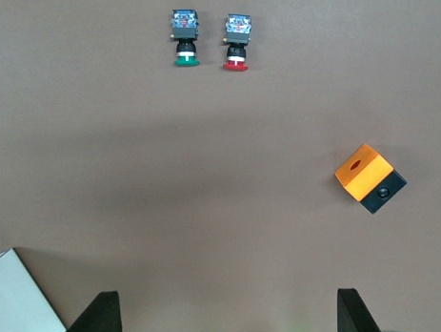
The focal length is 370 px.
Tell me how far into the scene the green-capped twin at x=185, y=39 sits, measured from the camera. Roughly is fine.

55cm

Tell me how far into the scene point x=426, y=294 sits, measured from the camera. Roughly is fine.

66cm

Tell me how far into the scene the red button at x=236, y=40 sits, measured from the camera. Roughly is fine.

54cm

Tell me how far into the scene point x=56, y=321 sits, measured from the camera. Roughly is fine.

72cm

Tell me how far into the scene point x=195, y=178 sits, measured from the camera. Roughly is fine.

64cm

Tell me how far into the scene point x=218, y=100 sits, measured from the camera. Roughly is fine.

59cm

